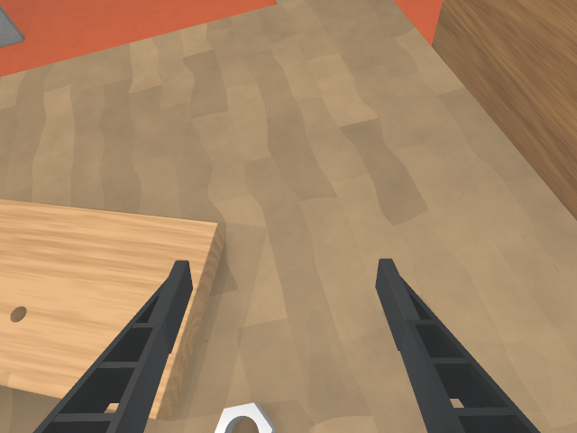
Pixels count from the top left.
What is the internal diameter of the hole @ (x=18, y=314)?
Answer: 1.2 centimeters
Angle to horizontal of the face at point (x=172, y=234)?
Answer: 0°
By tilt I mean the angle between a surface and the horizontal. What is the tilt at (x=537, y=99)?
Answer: 90°
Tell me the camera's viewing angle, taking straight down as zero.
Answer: 32°
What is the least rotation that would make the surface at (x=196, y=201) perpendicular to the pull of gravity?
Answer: 0°
